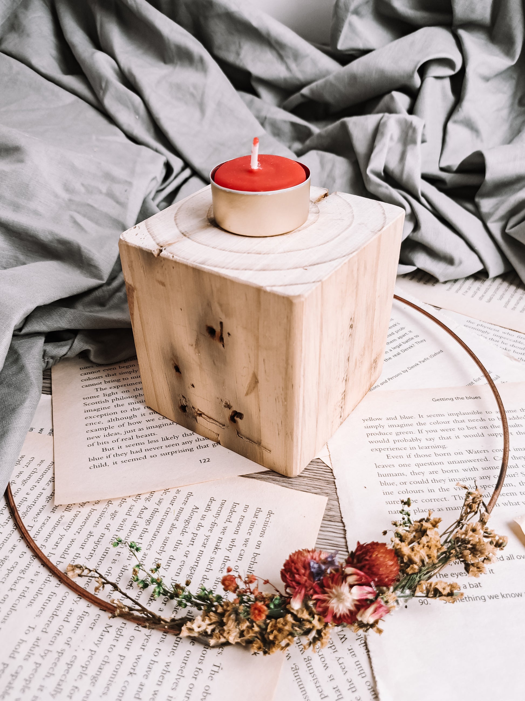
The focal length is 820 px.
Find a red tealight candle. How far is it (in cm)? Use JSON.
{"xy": [259, 172], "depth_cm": 34.4}
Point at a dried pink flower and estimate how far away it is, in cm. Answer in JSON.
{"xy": [340, 599], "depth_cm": 30.0}
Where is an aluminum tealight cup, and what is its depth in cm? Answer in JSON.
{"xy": [261, 208], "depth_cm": 33.2}
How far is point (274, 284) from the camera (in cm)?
31.2
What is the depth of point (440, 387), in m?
0.42
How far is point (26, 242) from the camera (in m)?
0.44
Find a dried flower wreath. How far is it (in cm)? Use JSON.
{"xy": [313, 575], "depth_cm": 30.9}
